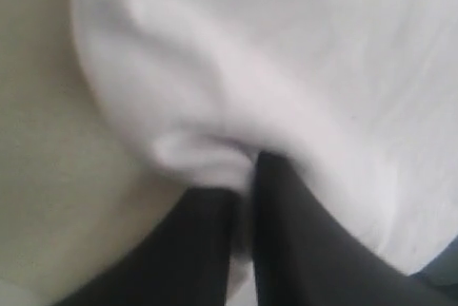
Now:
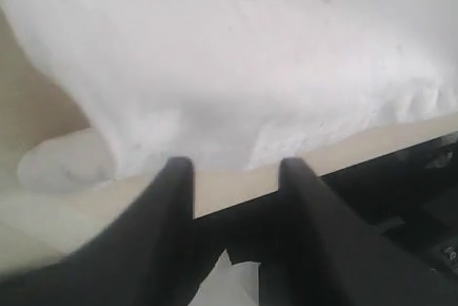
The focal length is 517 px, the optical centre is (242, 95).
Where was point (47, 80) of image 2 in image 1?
[141, 172]
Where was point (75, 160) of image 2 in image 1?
hidden
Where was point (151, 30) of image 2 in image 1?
[310, 111]
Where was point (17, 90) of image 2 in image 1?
[88, 183]
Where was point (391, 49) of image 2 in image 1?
out of view
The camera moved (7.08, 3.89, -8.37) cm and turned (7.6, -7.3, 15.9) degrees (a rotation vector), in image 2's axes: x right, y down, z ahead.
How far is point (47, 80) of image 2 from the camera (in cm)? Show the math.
Same point in image 1: (141, 172)
Lens distortion: small
With the camera's turn undone = (141, 172) rotated by (-7.6, 7.3, -15.9) degrees = (240, 258)
Parallax in x = 240 - 47 = 193 px
Pixels from centre = 240 - 242 = -2 px
Depth = (focal length * move right - pixels from centre * move ahead) / parallax = (517 * 7.08 - (-2) * (-8.37)) / 193 = (3660.36 - 16.74) / 193 = 3643.62 / 193 = 18.9 cm
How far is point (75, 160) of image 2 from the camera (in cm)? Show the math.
Same point in image 1: hidden, so can't triangulate
Depth: about 20.8 cm
